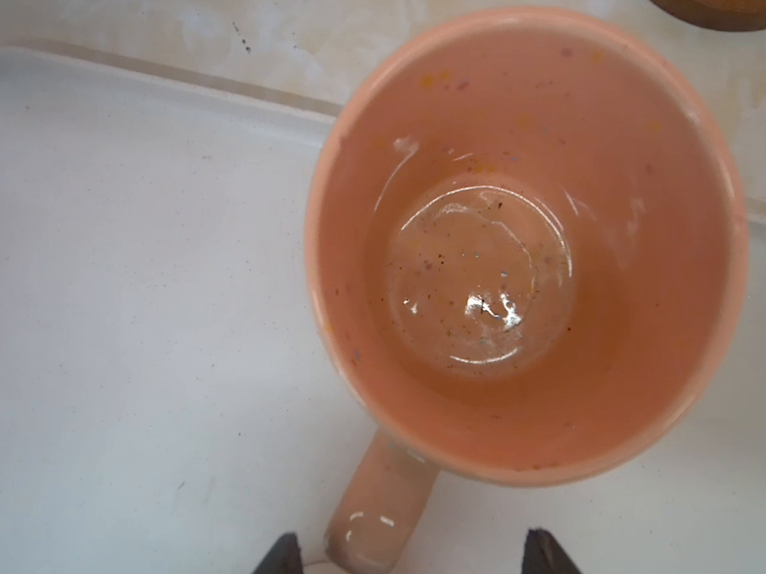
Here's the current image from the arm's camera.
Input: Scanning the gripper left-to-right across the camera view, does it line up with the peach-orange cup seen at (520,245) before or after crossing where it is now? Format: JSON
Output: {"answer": "after"}
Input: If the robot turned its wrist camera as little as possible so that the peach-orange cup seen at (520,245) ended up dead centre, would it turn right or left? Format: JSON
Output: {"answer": "right"}
